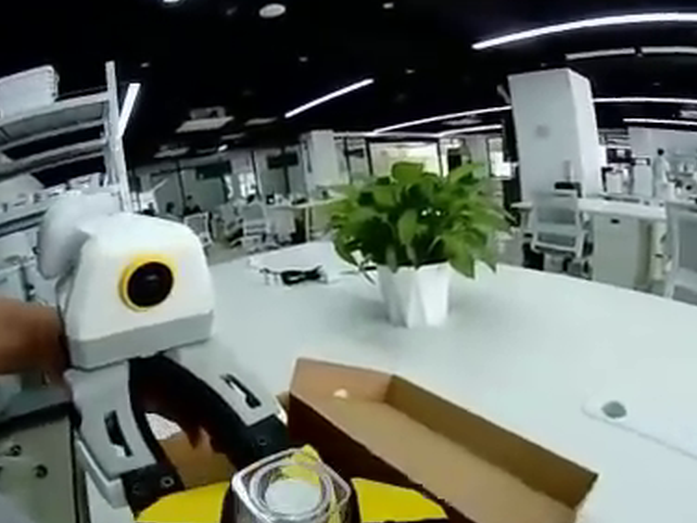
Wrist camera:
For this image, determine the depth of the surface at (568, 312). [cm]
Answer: 75.8 centimeters
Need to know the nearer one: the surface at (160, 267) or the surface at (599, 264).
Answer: The surface at (160, 267)
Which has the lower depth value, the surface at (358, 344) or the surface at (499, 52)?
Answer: The surface at (358, 344)
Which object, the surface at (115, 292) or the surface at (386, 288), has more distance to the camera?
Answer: The surface at (386, 288)
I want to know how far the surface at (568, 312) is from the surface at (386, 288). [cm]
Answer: 41.2 centimeters
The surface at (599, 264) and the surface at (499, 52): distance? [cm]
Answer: 330.3 centimeters
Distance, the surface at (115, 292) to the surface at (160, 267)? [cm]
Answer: 2.2 centimeters
